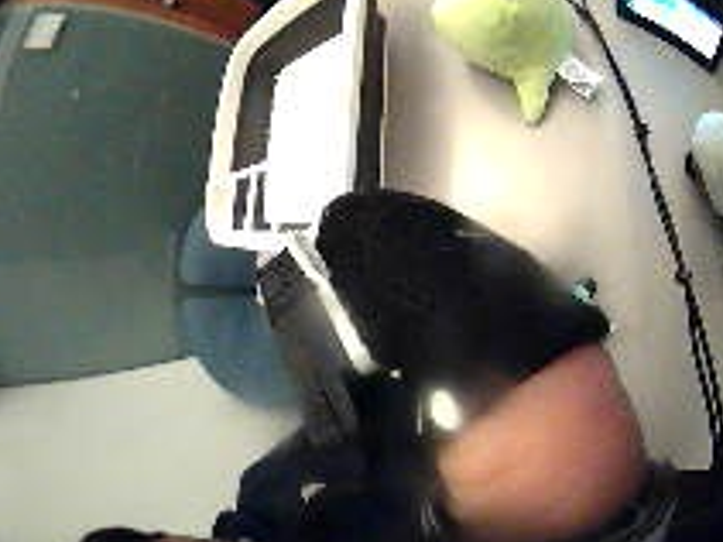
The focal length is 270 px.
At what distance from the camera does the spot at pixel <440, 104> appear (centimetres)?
27.4 centimetres
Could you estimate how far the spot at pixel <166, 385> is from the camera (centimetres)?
114.4 centimetres
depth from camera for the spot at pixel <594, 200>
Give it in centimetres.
19.3 centimetres
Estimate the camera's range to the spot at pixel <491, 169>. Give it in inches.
9.9 inches
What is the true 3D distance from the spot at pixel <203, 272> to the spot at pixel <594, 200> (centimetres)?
132.3 centimetres
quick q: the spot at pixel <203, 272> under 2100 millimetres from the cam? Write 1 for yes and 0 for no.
1
